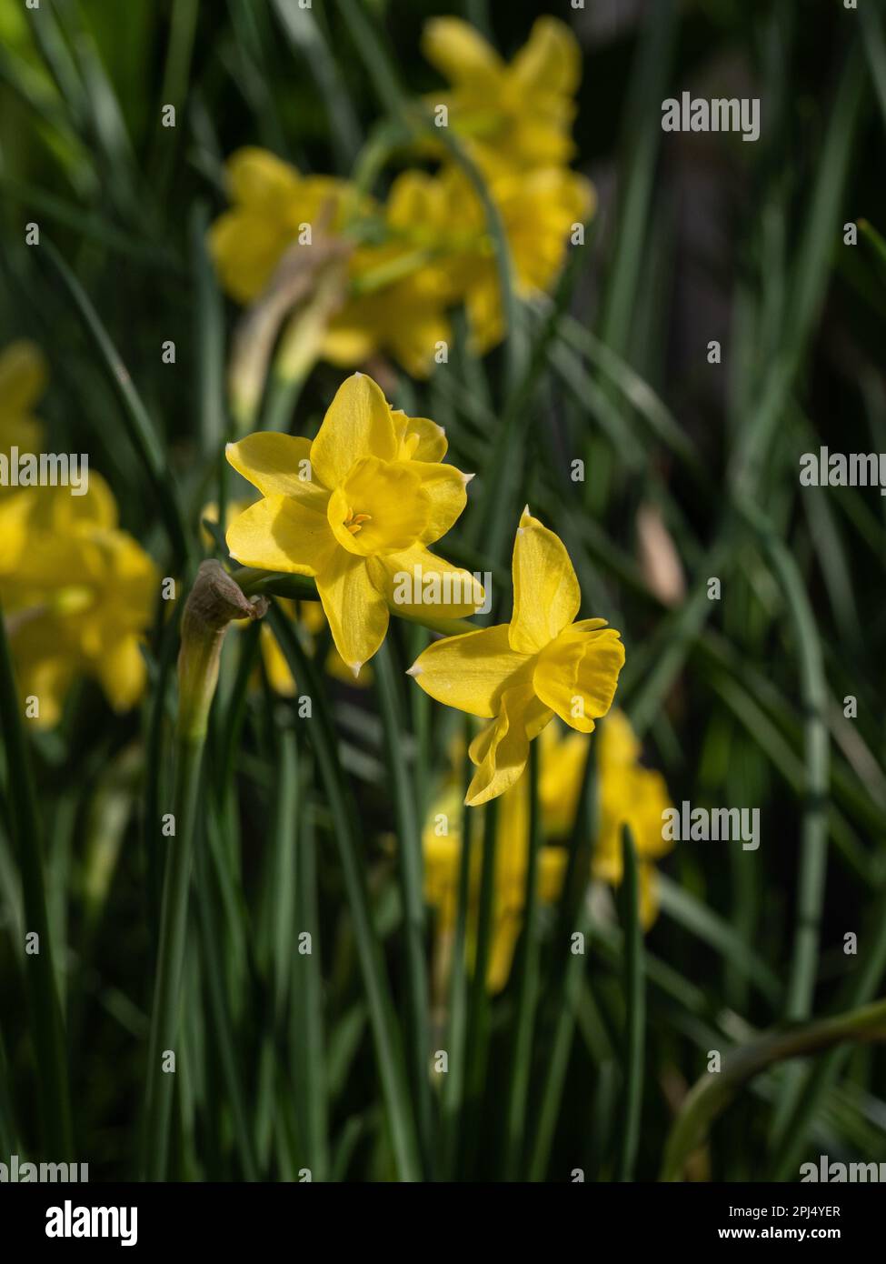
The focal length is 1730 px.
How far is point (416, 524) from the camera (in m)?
0.29
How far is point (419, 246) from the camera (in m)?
0.54
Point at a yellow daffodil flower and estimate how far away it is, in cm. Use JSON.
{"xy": [355, 515], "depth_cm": 29.9}
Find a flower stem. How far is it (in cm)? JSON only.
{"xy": [408, 895], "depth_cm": 38.3}
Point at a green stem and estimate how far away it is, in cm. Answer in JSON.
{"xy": [355, 904], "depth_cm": 36.4}
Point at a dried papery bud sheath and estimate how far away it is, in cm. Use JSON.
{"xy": [207, 641], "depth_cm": 29.0}
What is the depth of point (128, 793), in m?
0.52
